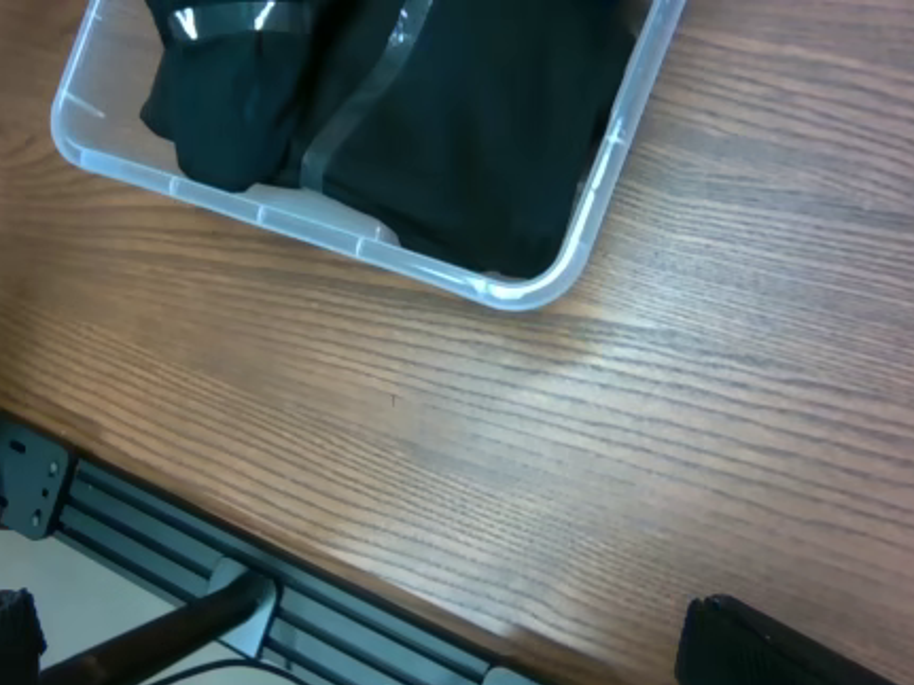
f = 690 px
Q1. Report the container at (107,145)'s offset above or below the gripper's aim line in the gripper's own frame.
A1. up: 3.3 cm

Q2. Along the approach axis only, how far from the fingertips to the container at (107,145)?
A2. approx. 31.4 cm

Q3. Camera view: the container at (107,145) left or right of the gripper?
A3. left

